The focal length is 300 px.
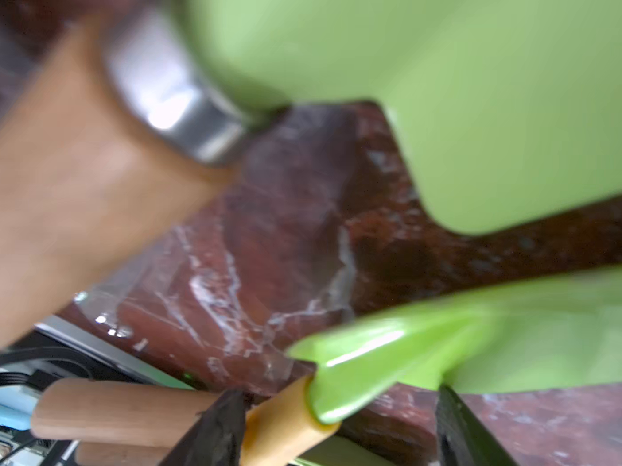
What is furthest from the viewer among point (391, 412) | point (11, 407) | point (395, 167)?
point (11, 407)

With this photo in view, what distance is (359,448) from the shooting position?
152 mm

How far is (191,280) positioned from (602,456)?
0.15m

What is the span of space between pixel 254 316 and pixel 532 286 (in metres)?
0.07

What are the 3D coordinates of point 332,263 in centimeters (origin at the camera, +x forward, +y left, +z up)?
(6.8, -0.5, -0.7)

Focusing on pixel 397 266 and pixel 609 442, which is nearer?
pixel 397 266

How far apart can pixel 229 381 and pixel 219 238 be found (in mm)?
94

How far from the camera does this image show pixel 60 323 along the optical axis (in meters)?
0.15

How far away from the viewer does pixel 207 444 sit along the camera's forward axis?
75 millimetres

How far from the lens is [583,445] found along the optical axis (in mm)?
90

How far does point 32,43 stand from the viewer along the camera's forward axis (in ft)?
0.18

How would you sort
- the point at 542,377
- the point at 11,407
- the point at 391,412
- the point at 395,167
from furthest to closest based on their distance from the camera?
1. the point at 11,407
2. the point at 391,412
3. the point at 542,377
4. the point at 395,167

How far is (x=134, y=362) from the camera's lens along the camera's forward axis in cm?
16.1

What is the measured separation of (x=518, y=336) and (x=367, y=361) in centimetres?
3.5

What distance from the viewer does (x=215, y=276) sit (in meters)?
0.09

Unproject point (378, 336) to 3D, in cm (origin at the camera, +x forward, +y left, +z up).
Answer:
(7.0, -1.6, -2.3)

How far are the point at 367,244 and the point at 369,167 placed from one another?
0.68 inches

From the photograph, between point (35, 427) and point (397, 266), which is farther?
point (35, 427)

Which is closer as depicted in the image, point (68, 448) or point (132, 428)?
point (132, 428)

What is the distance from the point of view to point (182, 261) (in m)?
0.09

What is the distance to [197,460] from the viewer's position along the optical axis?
70 mm

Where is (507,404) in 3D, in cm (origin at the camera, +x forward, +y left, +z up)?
(8.7, -6.2, -5.0)

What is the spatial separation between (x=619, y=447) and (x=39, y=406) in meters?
0.21
